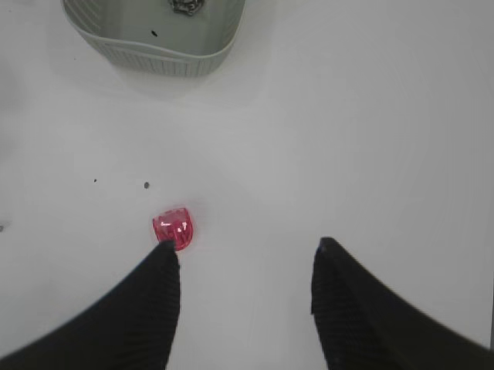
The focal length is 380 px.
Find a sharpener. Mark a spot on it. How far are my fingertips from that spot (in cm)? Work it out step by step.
Where the fingertips would meet: at (245, 249), depth ≈ 12.1 cm
Sharpener: at (174, 228), depth ≈ 37.5 cm
Ahead = object depth - fingertip depth = 37.5 - 12.1 = 25.4 cm
Right of the fingertips ≈ -7.3 cm
Down from the fingertips ≈ 3.2 cm
Straight-line distance = √(ahead² + right² + down²) = √(25.4² + (-7.3)² + 3.2²) = 26.6 cm
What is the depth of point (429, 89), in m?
0.45
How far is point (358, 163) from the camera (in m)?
0.43
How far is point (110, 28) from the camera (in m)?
0.40
